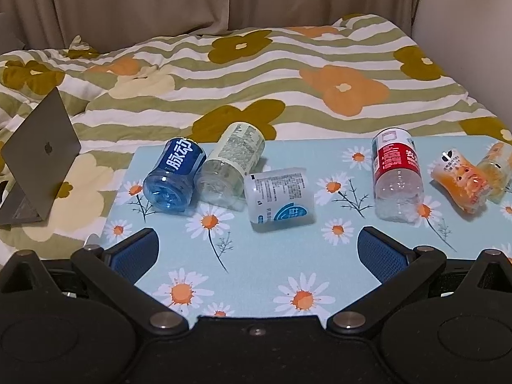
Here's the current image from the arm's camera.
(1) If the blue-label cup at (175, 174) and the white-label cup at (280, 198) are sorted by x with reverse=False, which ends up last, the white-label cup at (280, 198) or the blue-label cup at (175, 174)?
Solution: The white-label cup
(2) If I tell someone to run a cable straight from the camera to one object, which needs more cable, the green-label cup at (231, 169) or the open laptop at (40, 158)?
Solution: The open laptop
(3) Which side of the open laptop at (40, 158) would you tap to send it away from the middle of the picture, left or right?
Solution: Right
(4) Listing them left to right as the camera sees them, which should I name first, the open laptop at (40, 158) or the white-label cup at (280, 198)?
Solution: The open laptop
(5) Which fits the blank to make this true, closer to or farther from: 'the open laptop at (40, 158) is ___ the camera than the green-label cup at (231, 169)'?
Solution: Farther from
